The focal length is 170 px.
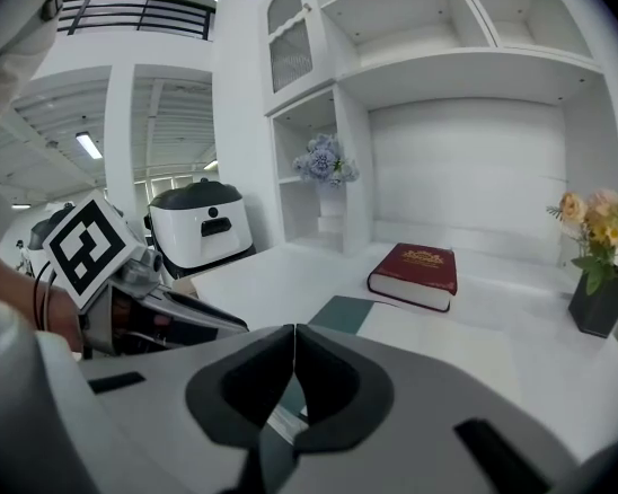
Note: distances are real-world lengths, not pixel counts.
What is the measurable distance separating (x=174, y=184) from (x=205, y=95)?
4911 millimetres

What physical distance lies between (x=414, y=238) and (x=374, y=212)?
18.0 cm

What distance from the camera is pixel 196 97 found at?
5.464ft

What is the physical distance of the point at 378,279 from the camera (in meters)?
0.324

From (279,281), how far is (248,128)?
114.5 cm

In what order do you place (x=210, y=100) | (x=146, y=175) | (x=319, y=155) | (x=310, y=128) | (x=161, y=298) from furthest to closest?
1. (x=146, y=175)
2. (x=210, y=100)
3. (x=310, y=128)
4. (x=319, y=155)
5. (x=161, y=298)

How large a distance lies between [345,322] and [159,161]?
630.2cm

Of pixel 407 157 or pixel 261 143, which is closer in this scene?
pixel 407 157

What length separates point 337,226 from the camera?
76.4cm

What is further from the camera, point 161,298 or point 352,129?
point 352,129

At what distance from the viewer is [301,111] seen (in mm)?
489

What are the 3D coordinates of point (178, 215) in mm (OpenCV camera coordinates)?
(-617, -146, 675)

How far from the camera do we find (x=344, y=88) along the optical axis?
1.248 ft

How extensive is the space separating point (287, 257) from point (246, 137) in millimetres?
1029

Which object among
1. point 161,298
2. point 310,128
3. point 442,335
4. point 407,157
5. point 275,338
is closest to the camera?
point 275,338

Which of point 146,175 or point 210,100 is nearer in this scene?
point 210,100

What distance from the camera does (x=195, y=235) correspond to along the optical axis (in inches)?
29.06

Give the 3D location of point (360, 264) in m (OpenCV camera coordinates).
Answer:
(0.143, 0.049, 0.470)

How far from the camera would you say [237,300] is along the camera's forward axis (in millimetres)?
338

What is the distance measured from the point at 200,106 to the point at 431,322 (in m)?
3.471

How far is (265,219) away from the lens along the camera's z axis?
45.34 inches

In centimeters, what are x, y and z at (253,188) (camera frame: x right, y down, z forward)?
(-39.9, -42.0, 115.1)

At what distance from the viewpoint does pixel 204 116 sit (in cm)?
228.9
